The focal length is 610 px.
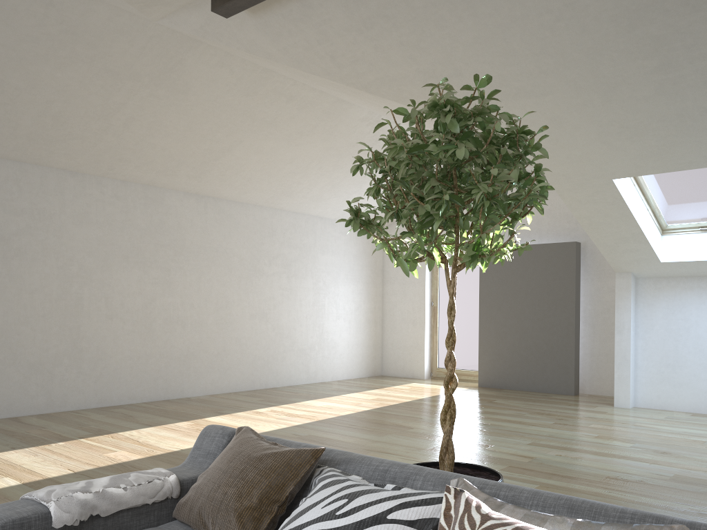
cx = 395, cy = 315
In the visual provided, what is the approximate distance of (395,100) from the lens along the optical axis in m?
5.58

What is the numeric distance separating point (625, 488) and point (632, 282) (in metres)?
4.21

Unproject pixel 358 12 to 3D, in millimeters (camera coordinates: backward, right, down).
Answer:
(-4667, -284, -2309)

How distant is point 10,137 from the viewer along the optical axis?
246 inches

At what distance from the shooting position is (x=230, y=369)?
29.0ft

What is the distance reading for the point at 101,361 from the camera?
7362mm

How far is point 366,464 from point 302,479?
0.71 feet

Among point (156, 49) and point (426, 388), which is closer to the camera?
point (156, 49)

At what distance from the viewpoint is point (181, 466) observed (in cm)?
244

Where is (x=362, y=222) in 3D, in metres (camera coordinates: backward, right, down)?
(-2.31, -0.13, -0.35)

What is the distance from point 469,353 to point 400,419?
4067 millimetres

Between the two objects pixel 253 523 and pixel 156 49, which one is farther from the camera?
pixel 156 49

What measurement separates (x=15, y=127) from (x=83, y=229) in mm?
1382

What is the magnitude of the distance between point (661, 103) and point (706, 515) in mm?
3095

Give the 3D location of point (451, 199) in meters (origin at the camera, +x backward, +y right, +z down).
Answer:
(-1.98, 0.18, -0.38)

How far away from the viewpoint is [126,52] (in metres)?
5.59

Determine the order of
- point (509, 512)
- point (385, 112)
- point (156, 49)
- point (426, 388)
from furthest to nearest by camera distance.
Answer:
point (426, 388) > point (385, 112) > point (156, 49) > point (509, 512)

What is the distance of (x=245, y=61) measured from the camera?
614 cm

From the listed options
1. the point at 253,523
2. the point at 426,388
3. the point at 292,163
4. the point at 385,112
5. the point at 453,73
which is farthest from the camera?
the point at 426,388

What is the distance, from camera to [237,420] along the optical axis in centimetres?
656

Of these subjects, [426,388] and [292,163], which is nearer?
[292,163]

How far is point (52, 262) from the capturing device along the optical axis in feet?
22.7

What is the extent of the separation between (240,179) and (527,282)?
14.6 ft
